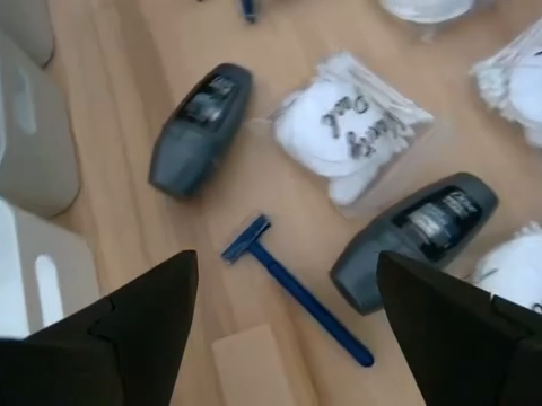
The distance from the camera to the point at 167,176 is 23.3 cm.
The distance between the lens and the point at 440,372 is 7.8 cm.
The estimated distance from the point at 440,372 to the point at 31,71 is 31.3 cm.
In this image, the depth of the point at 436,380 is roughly 8.0 cm.
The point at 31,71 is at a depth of 26.3 cm.
